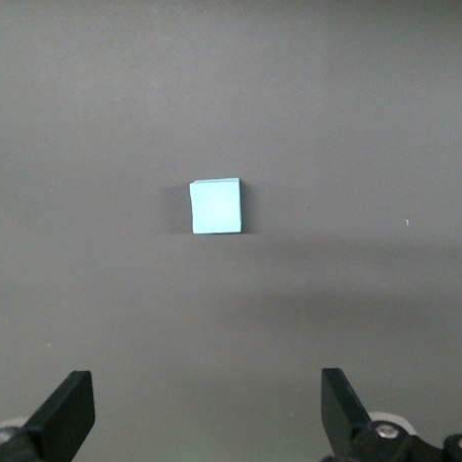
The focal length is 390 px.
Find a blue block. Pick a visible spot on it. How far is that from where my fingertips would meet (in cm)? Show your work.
Where the fingertips would meet: at (209, 395), depth ≈ 16.4 cm
Blue block: at (215, 196), depth ≈ 50.3 cm
Forward = object depth − fingertip depth = 50.3 − 16.4 = 33.9 cm
Right of the fingertips ≈ -1.2 cm
Down from the fingertips ≈ -12.7 cm
Straight-line distance = √(forward² + right² + down²) = √(33.9² + (-1.2)² + (-12.7)²) = 36.2 cm
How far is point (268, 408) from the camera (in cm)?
60.3
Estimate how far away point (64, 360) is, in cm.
59.7
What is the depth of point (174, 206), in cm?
53.2
